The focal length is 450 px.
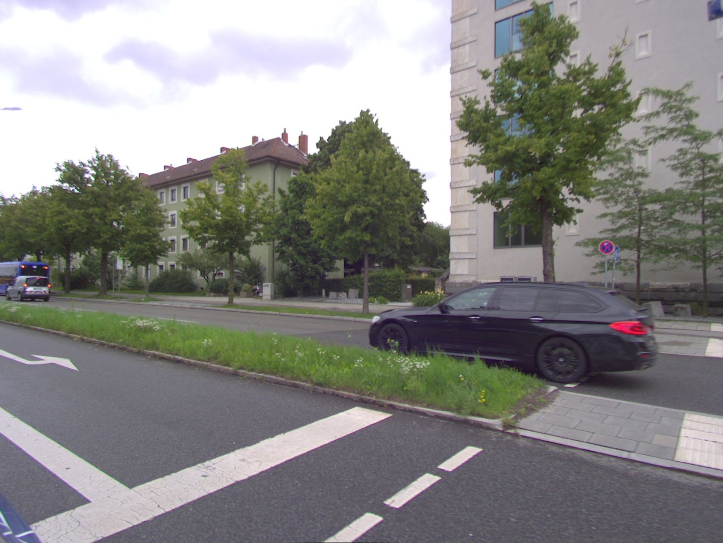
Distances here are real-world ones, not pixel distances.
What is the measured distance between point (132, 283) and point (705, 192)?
54268 millimetres

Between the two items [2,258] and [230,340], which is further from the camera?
[2,258]

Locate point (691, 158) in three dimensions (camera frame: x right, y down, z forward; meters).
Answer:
(12.66, -4.23, 17.79)

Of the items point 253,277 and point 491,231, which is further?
point 253,277

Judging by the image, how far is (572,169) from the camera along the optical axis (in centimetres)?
1465

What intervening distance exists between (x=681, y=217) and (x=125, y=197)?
37.1m

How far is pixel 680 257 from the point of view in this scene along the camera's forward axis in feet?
59.6

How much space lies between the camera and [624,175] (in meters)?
20.5

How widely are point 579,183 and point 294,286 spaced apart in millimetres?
19925

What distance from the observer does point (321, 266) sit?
98.4ft

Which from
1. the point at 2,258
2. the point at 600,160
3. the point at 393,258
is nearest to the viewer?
the point at 600,160

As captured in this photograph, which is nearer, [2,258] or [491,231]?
[491,231]

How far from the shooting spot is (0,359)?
28.0 ft

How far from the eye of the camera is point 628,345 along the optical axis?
6178mm

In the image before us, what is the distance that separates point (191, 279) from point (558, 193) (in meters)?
41.0

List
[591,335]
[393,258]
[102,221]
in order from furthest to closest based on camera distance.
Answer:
1. [102,221]
2. [393,258]
3. [591,335]

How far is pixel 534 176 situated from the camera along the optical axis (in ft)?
47.2

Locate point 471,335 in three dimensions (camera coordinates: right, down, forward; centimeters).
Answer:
(179, 102, 747)

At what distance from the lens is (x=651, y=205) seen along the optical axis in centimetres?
2251

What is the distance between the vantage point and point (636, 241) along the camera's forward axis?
20121 mm

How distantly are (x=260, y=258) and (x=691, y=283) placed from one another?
32735mm

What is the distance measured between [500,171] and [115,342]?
11.5 m

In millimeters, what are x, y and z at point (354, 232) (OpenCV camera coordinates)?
(-295, -1610, 19350)
